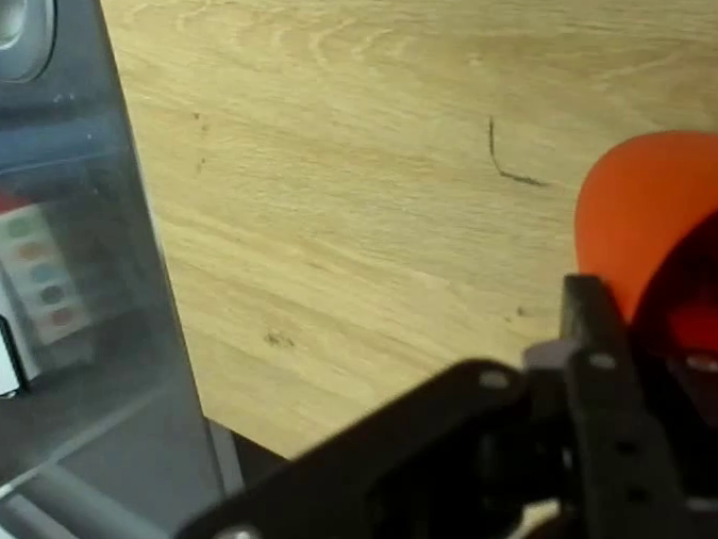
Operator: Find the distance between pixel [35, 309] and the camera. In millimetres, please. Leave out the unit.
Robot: 811
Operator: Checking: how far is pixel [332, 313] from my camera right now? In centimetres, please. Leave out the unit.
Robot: 47.9
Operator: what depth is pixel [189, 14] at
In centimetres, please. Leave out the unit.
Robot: 44.8
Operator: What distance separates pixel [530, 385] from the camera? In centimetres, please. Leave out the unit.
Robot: 12.1
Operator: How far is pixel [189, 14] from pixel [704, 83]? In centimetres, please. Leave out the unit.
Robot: 29.2
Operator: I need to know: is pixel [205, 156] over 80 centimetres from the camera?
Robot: no
